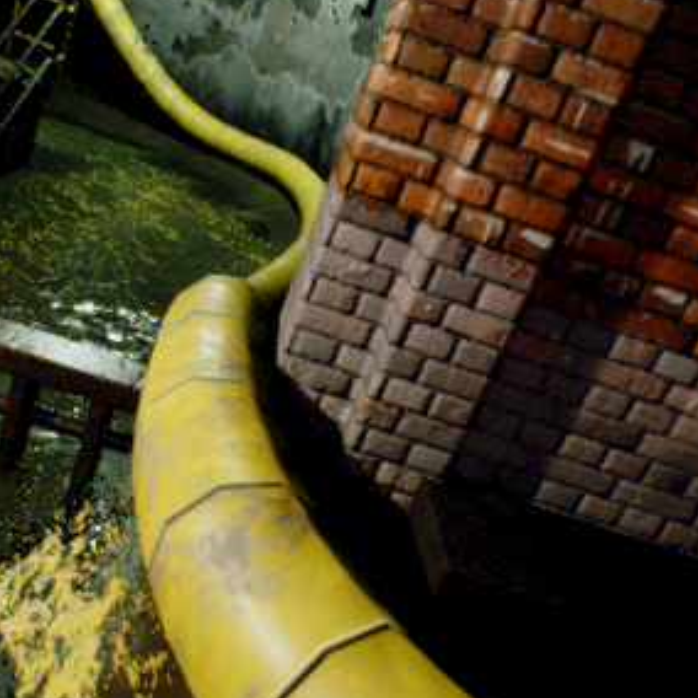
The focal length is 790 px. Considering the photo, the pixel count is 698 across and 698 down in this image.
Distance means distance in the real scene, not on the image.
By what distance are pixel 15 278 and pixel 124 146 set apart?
5.94 metres

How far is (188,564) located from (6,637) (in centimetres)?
109

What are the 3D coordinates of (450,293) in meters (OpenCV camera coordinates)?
(0.30, -0.16, 2.38)

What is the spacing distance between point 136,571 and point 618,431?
1.74 metres

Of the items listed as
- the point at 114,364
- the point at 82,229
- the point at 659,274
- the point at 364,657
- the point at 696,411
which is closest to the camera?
the point at 364,657

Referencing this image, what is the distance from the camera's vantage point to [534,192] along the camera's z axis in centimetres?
229

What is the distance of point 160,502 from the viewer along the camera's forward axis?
5.85 ft

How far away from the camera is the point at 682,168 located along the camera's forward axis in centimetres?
239

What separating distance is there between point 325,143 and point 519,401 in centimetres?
766

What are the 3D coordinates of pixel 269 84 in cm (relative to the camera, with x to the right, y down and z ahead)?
(-113, -361, 1077)

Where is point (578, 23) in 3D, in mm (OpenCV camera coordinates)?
(599, -860, 2145)

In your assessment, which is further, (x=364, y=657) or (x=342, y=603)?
(x=342, y=603)

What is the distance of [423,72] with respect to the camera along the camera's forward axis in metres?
2.31

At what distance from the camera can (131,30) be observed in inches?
421

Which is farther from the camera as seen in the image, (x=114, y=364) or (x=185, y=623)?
(x=114, y=364)

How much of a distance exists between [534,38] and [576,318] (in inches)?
33.6

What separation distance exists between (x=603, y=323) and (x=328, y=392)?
900mm

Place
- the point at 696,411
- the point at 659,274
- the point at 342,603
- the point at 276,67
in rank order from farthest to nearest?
the point at 276,67
the point at 696,411
the point at 659,274
the point at 342,603

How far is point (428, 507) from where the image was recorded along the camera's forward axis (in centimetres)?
241

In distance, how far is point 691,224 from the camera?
2449 millimetres

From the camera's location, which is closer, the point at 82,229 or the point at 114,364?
the point at 114,364

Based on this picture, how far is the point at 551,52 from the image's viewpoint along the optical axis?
217 cm

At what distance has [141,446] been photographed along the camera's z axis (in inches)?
82.0
